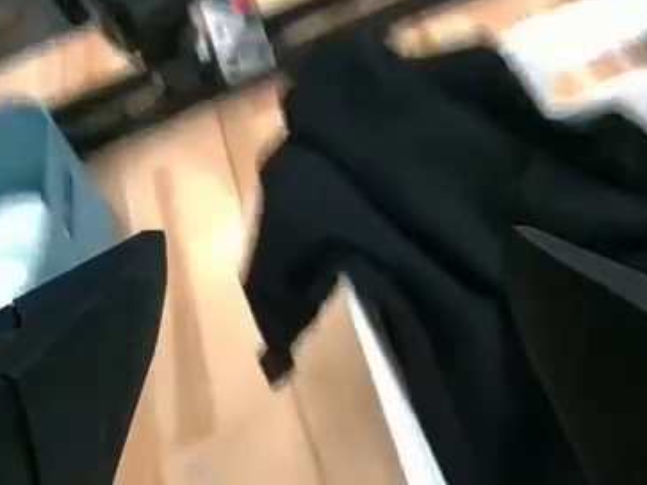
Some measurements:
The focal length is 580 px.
Distance the end effector must still advance to draw level with the black cloth at <423, 161>?
(1) 0.070m (2) 0.025m (3) 0.042m (4) 0.117m
(4) 0.117m

Looking at the image, is the black cloth at <423, 161> situated on the gripper's left or right?
(1) right (2) left
(1) right

